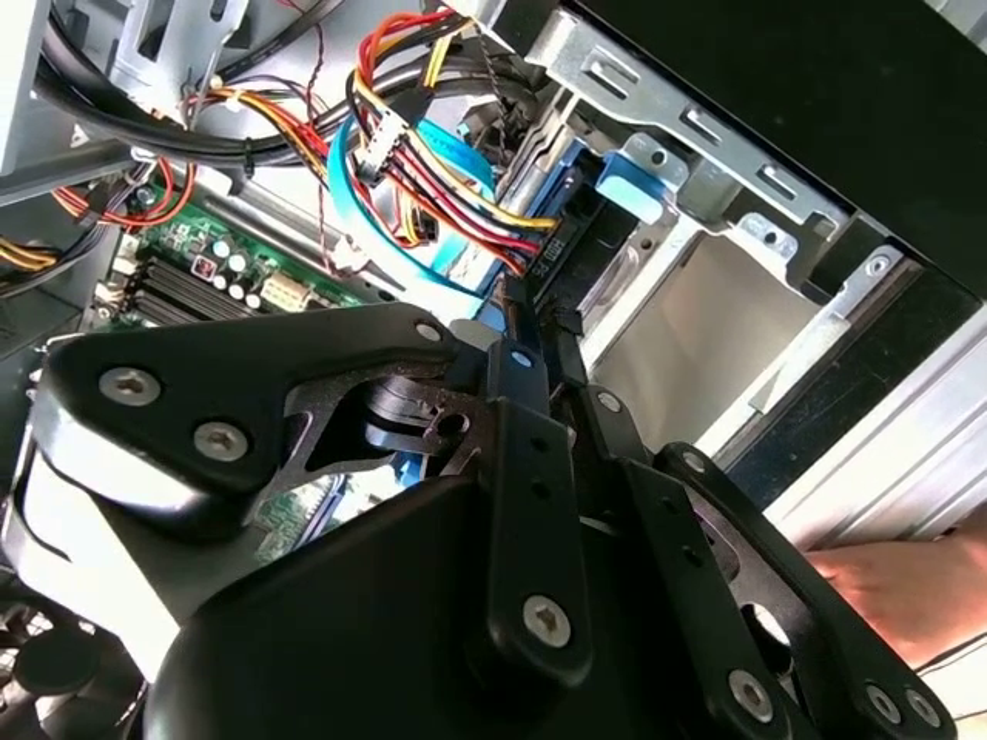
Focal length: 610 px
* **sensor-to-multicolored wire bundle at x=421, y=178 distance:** 5.8 in
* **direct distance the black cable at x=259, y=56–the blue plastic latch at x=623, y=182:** 8.3 in
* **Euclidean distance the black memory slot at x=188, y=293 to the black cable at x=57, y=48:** 6.0 in
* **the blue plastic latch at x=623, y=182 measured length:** 0.7 in
